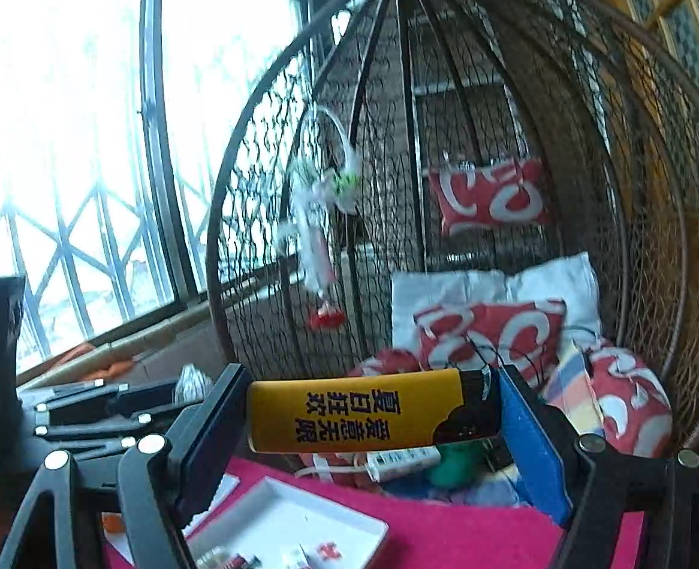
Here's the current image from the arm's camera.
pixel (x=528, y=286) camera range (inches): 35
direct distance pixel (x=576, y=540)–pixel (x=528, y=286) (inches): 37
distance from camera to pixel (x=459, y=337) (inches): 33
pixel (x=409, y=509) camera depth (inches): 20
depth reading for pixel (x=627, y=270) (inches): 26
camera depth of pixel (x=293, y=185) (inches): 29
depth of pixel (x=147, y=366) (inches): 27
